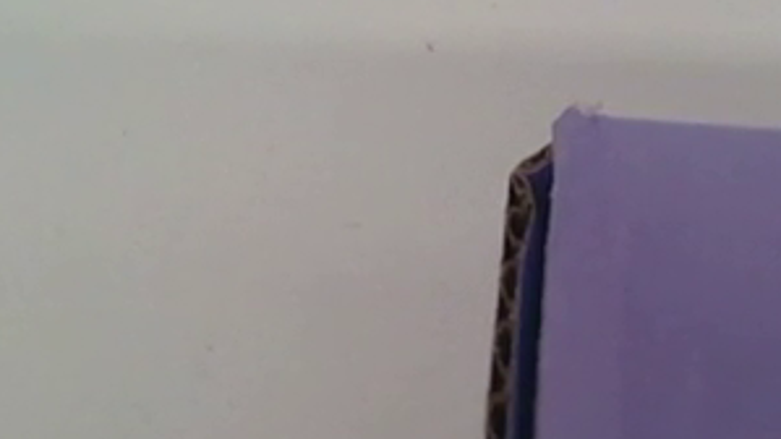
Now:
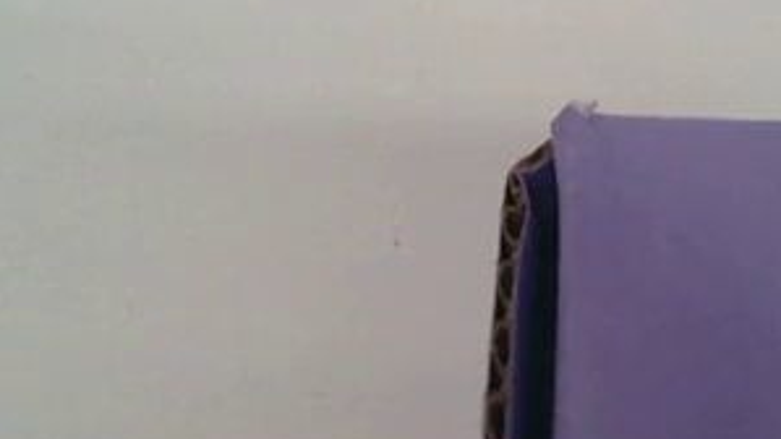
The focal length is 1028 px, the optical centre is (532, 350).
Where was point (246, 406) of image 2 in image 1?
[267, 241]
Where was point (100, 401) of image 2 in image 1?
[97, 240]
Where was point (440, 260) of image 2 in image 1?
[481, 65]
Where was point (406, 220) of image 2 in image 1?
[439, 21]
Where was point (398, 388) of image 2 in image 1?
[442, 215]
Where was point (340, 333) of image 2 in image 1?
[371, 153]
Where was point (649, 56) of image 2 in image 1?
out of view
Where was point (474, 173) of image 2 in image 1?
out of view
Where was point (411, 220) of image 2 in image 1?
[445, 21]
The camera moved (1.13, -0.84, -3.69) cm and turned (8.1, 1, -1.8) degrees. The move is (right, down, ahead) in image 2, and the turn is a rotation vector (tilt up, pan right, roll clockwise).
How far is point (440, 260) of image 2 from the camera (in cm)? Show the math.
Same point in image 1: (481, 65)
Lens distortion: small
With the camera's turn undone = (481, 65) rotated by (-8.1, -1, 1.8) degrees = (471, 215)
Shift in y = 215 - 260 = -45 px
Pixels from centre = 215 - 350 = -135 px
Depth = (focal length · move down - pixels from centre · move ahead) / shift = (1028 · (-0.84) - (-135) · (-3.69)) / (-45) = (-863.52 - 498.15) / (-45) = -1361.67 / (-45) = 30.3 cm
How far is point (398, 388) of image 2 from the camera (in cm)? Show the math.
Same point in image 1: (442, 215)
Lens distortion: small
With the camera's turn undone = (442, 215) rotated by (-8.1, -1, 1.8) degrees = (427, 358)
Shift in y = 358 - 388 = -30 px
Pixels from centre = 358 - 350 = 8 px
Depth = (focal length · move down - pixels from centre · move ahead) / shift = (1028 · (-0.84) - 8 · (-3.69)) / (-30) = (-863.52 - (-29.52)) / (-30) = -834 / (-30) = 27.8 cm
